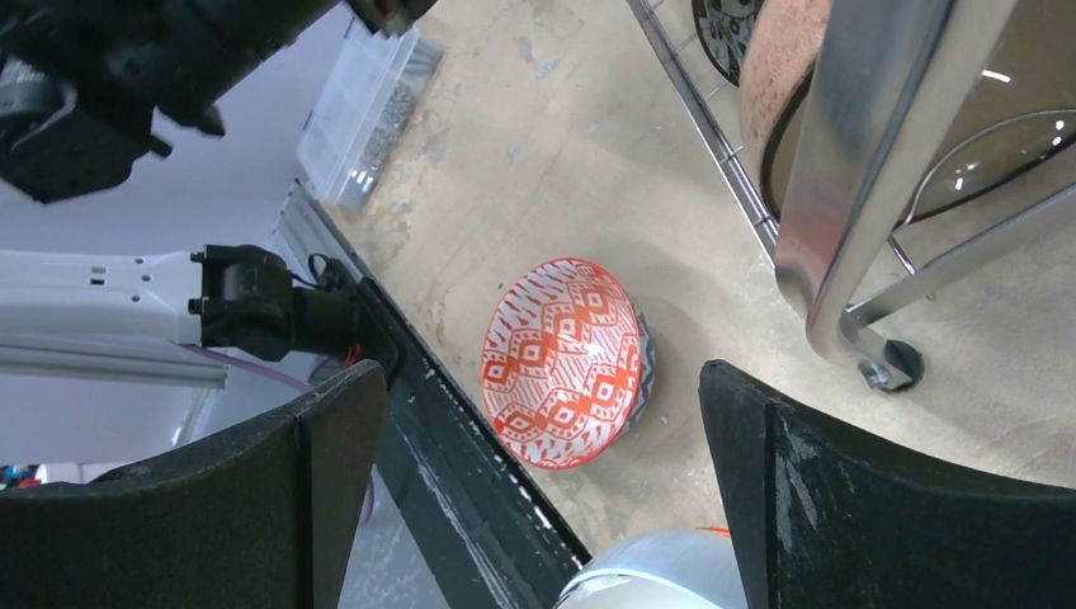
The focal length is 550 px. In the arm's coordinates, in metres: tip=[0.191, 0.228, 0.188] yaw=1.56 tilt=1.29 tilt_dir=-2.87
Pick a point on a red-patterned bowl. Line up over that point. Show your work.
Red-patterned bowl: pixel (570, 345)
Spot straight below the gripper: (790, 415)
Error right in the picture ≈ -0.129 m
Error up in the picture ≈ 0.053 m
Picture right, in the arm's axes = (cos(yaw), sin(yaw)) = (cos(1.56), sin(1.56)) = (0.011, 1.000)
Picture up, in the arm's axes = (-sin(yaw), cos(yaw)) = (-1.000, 0.011)
Move = error right · picture right + error up · picture up = -0.129 · (0.011, 1.000) + 0.053 · (-1.000, 0.011) = (-0.054, -0.128) m
New position = tip + move = (0.191, 0.228) + (-0.054, -0.128) = (0.137, 0.100) m
Distance to move = √((-0.054)² + (-0.128)²) = 0.139 m
Lined up already (within 0.02 m)? 0.139 ≥ 0.02, so no
